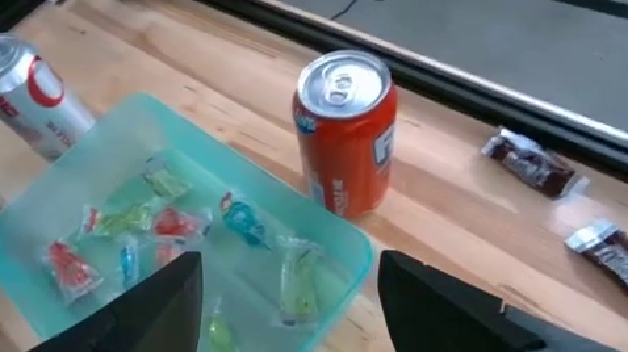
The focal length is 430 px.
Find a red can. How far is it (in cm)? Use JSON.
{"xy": [346, 130], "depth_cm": 25.0}
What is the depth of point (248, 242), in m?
0.345
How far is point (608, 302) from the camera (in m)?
0.278
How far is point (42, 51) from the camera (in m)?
0.545
